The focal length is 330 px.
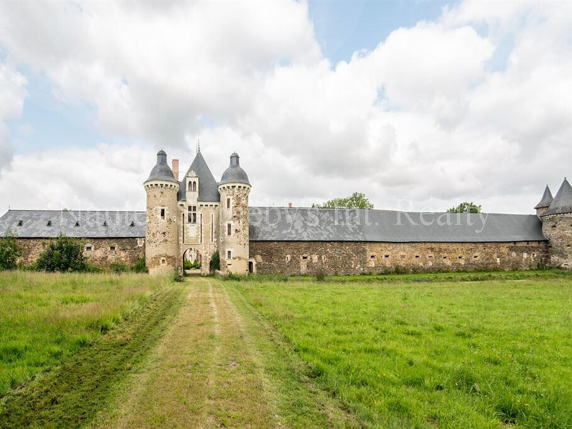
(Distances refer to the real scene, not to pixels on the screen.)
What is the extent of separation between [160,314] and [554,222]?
137 feet

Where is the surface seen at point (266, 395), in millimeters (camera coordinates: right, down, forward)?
(-299, 2734, 5043)

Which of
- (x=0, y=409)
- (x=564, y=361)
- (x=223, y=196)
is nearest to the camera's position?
(x=0, y=409)

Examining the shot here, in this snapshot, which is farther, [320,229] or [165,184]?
[320,229]

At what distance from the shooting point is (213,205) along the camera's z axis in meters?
29.8

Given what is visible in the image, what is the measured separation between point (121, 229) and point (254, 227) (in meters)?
12.6

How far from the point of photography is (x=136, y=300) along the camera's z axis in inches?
451

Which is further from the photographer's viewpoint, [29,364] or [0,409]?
[29,364]

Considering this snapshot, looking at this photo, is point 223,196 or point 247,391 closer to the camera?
point 247,391

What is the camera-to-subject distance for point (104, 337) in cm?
766

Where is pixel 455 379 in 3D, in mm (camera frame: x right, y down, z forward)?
(3024, 2940, 5961)

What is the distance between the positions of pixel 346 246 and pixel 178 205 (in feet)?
52.3

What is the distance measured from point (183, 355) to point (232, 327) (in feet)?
8.23

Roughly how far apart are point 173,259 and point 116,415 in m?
24.5

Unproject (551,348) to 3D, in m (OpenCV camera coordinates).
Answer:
(6.15, 3.11, 7.73)

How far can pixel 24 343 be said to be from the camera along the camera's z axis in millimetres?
6594

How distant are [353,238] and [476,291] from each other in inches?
562

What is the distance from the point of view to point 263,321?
10008 millimetres

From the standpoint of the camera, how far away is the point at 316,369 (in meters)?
6.16

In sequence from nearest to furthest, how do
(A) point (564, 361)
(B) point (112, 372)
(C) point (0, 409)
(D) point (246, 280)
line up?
(C) point (0, 409) → (B) point (112, 372) → (A) point (564, 361) → (D) point (246, 280)

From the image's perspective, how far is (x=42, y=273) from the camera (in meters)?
18.3

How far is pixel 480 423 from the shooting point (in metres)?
4.52

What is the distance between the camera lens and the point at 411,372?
20.2 ft
